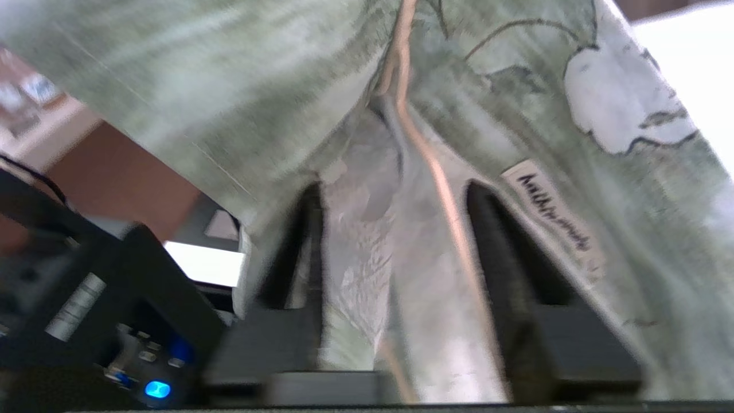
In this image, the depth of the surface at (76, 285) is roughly 243 mm.
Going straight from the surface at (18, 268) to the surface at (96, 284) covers 43 mm.
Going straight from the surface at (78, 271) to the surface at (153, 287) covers 69 mm.
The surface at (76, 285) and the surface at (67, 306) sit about 14 mm from each other.
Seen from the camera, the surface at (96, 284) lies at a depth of 255 mm.
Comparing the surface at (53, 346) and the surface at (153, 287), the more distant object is the surface at (153, 287).
